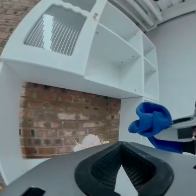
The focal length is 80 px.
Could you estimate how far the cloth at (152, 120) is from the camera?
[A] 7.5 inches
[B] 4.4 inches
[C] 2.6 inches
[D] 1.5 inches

[B] 4.4 inches

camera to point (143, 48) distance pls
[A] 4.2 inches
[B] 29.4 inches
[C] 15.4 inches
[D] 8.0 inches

[B] 29.4 inches

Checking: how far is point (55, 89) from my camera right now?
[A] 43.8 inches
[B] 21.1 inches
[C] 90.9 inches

[B] 21.1 inches

